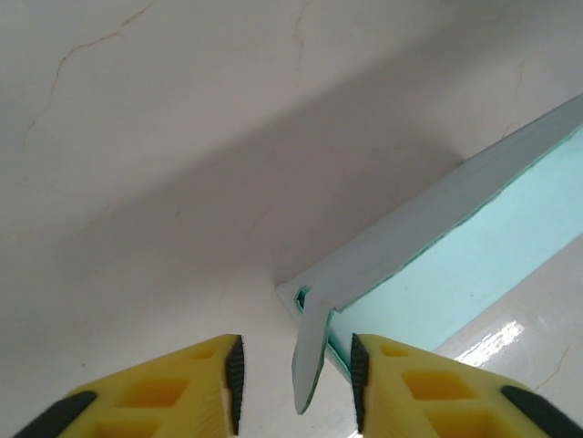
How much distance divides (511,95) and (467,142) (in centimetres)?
5.3

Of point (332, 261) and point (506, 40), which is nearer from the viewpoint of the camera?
point (332, 261)

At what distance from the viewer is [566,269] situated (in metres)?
0.236

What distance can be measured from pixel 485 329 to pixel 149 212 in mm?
222

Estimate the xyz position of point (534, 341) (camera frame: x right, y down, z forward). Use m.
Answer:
(0.154, 0.078, 0.225)

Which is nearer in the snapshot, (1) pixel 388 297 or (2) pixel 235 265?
(1) pixel 388 297

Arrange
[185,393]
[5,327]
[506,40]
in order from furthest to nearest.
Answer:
[506,40]
[5,327]
[185,393]

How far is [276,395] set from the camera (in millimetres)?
207

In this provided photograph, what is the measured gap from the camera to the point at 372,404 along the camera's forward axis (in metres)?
0.071

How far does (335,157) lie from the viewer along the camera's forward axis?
0.236 metres

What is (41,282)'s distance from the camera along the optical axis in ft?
0.678

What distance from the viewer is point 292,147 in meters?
0.235

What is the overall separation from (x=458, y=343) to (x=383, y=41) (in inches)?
8.29

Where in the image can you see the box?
(455,237)

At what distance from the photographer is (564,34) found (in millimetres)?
270

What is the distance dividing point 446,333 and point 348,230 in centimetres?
11.3

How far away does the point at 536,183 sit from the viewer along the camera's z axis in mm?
131

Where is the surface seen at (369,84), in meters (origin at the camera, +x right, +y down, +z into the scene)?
(0.054, -0.093, 0.248)
